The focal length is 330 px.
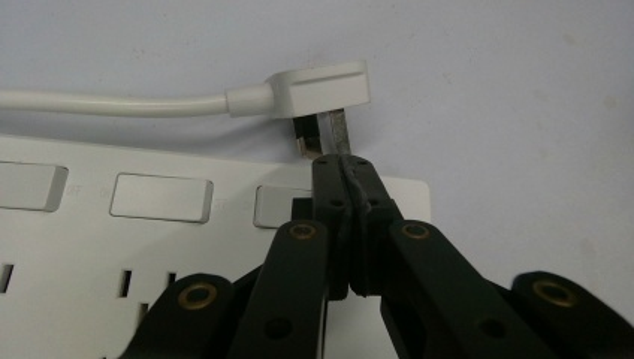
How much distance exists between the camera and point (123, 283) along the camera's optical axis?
0.10 metres

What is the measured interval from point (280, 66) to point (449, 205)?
0.325ft

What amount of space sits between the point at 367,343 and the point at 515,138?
12.5 centimetres

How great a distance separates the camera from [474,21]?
0.18m

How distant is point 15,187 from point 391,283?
11.0 centimetres

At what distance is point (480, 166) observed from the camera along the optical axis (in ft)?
0.50

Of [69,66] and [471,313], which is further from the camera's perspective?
[69,66]

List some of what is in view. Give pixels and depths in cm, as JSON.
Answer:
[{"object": "white plug", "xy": [322, 93], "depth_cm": 11.3}, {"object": "power strip", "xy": [135, 225], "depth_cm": 9.9}]

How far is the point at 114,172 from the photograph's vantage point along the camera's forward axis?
0.10 m

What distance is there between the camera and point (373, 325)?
10.3 centimetres

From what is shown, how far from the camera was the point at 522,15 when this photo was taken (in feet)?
0.60

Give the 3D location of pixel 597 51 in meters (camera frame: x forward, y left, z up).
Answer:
(0.187, -0.163, 0.075)

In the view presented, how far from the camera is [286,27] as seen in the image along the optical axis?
15.5 centimetres

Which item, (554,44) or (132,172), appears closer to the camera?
(132,172)

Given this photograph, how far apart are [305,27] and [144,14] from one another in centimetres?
7.3

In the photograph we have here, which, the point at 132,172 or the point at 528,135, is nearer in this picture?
the point at 132,172

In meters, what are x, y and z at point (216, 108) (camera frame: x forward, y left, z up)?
(0.118, 0.037, 0.026)

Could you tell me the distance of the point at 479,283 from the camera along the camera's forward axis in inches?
2.27
